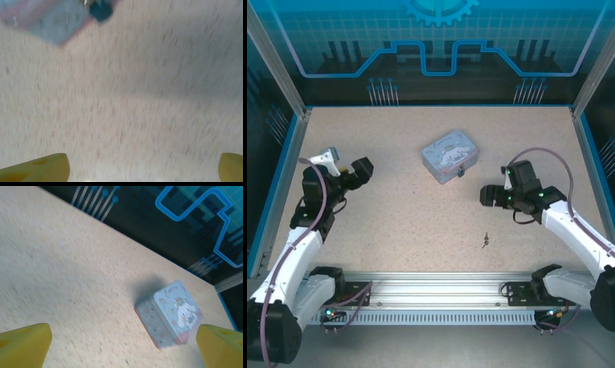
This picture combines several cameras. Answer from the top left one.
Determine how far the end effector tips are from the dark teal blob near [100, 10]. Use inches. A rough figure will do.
8 inches in a straight line.

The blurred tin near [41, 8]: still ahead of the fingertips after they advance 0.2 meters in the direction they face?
no

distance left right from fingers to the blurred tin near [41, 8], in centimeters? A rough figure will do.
11 centimeters left, more or less.

